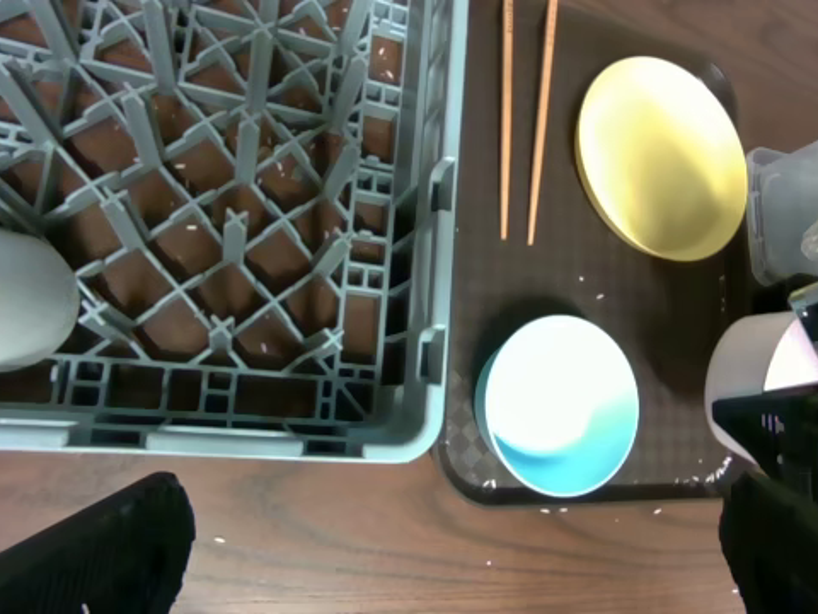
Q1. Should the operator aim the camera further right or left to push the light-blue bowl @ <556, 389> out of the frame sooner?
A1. Left

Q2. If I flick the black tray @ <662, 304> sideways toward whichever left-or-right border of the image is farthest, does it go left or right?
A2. Left

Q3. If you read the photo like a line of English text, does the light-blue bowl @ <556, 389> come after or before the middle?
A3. After

